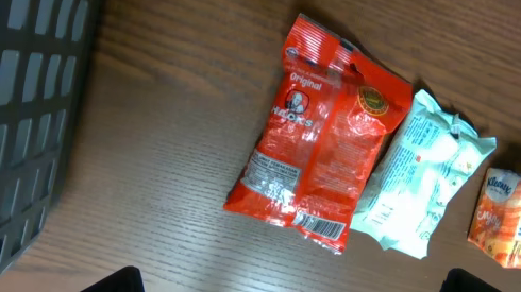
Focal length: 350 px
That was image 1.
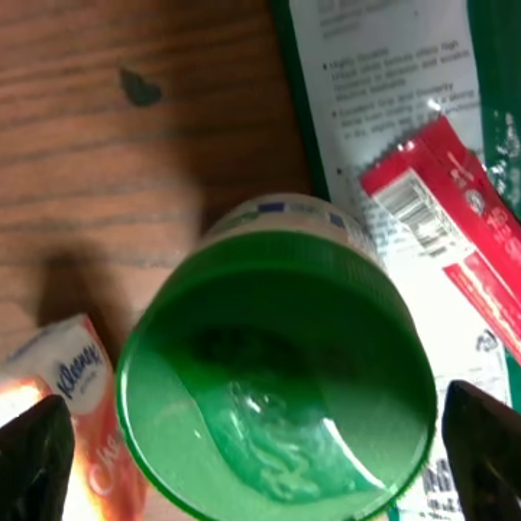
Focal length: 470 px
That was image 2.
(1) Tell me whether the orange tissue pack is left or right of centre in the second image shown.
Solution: left
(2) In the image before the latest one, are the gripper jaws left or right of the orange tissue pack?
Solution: left
